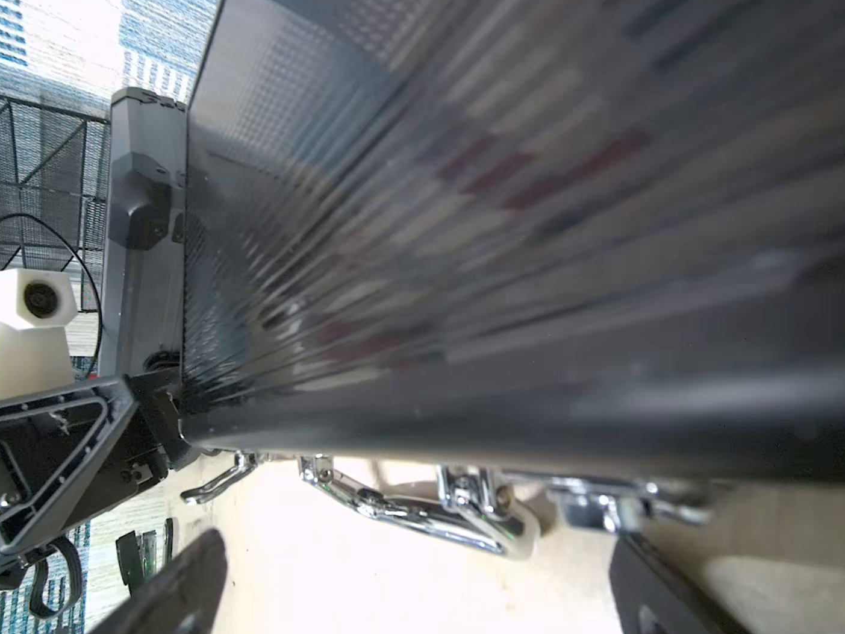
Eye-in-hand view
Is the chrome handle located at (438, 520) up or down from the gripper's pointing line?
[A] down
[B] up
A
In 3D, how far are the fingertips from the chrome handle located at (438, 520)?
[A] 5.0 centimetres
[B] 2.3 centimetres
A
